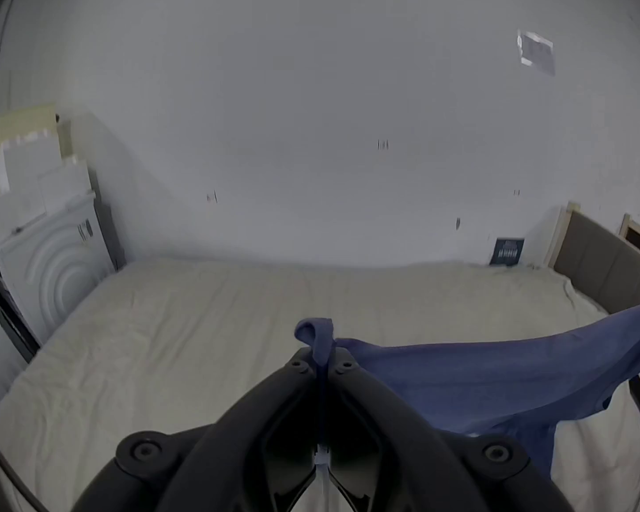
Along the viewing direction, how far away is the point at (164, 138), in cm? Roughly 79.7 cm
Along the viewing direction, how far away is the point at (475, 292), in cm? Roughly 78.1 cm
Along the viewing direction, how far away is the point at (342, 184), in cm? Roughly 86.3 cm
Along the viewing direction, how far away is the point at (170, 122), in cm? Roughly 76.7 cm
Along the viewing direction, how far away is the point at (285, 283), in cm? Roughly 86.9 cm
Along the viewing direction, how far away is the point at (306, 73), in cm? Roughly 68.0 cm
